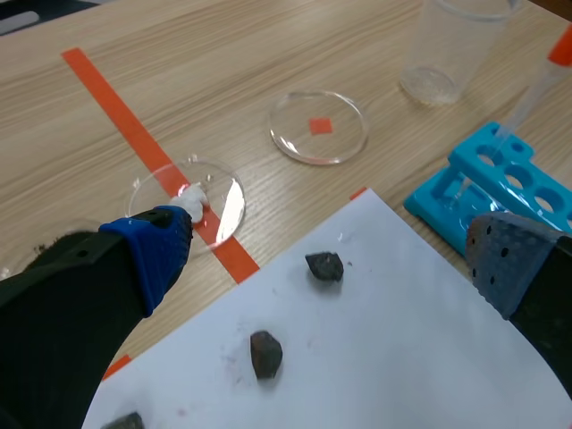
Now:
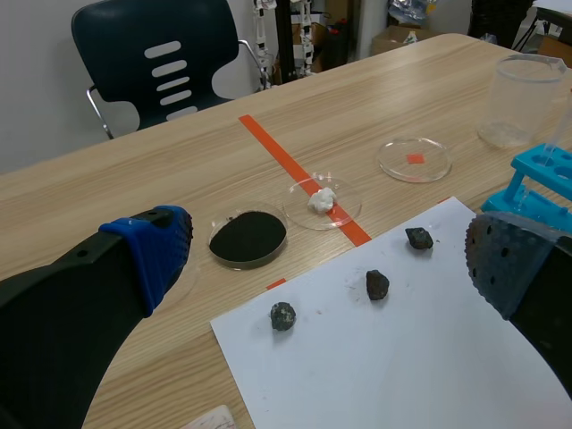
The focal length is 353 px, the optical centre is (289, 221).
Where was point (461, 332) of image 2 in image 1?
[379, 414]
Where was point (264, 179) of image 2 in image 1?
[101, 168]
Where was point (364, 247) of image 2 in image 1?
[249, 283]
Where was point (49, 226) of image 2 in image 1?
out of view
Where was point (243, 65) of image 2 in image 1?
out of view
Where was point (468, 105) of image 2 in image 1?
[388, 38]
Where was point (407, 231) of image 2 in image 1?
[309, 259]
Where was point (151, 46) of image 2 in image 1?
out of view
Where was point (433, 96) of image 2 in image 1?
[345, 23]
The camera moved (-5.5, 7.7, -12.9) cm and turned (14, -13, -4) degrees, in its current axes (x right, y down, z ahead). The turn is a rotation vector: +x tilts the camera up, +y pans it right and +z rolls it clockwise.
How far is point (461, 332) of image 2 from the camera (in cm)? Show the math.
In image 1: (379, 414)
Lens distortion: small
With the camera's turn undone = (379, 414) rotated by (-14, 13, 4) degrees = (479, 587)
Shift in y = 587 − 332 = 255 px
Pixels from centre = 587 − 221 = 366 px
Depth = (focal length × move down − pixels from centre × move ahead) ÷ shift = (353 × 7.7 − 366 × (-12.9)) ÷ 255 = (2718.1 − (-4721.4)) ÷ 255 = 7439.5 ÷ 255 = 29.2 cm
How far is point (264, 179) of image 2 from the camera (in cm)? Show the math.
In image 1: (101, 168)
Lens distortion: small
With the camera's turn undone = (101, 168) rotated by (-14, 13, 4) degrees = (196, 247)
Shift in x = 196 − 264 = -68 px
Pixels from centre = 196 − 289 = -93 px
Depth = (focal length × move right − pixels from centre × move ahead) ÷ shift = (353 × (-5.5) − (-93) × (-12.9)) ÷ (-68) = (-1941.5 − 1199.7) ÷ (-68) = -3141.2 ÷ (-68) = 46.2 cm
